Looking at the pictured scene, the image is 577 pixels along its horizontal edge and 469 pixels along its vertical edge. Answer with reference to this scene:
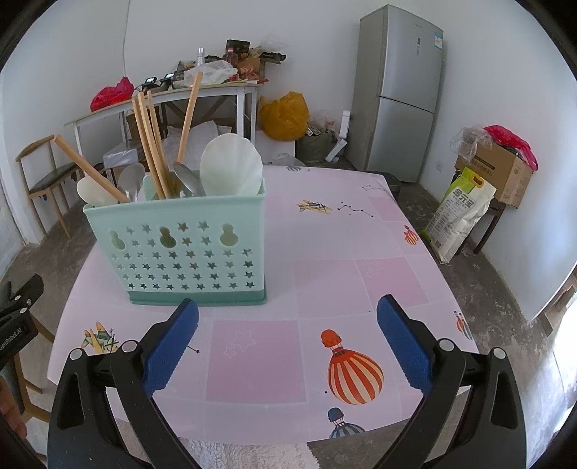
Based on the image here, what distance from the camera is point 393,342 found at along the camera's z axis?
8.3 cm

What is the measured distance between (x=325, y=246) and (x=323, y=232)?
35 millimetres

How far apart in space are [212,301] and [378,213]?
0.373 m

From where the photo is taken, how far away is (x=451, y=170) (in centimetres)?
142.8

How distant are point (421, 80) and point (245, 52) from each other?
150.1 centimetres

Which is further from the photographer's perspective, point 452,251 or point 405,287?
point 452,251

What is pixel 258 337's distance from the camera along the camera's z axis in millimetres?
223

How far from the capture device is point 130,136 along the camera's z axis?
4.650 feet

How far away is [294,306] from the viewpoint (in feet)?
0.847

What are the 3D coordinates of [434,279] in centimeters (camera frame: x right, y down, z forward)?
(24.2, 6.7, 30.0)

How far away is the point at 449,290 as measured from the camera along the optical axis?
282mm

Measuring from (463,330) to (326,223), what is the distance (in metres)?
0.302

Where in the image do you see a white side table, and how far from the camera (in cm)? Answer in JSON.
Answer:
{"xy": [162, 97], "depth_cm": 77.9}

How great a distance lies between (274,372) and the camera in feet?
0.636

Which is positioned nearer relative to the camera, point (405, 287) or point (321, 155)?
point (405, 287)

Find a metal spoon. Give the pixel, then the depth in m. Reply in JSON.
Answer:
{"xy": [188, 179], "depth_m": 0.187}

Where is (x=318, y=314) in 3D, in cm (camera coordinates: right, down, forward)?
(3.9, 9.0, 25.2)

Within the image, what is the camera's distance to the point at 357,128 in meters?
1.821

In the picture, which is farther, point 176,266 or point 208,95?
point 208,95

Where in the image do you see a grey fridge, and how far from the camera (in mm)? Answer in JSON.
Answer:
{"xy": [400, 90], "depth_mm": 1313}
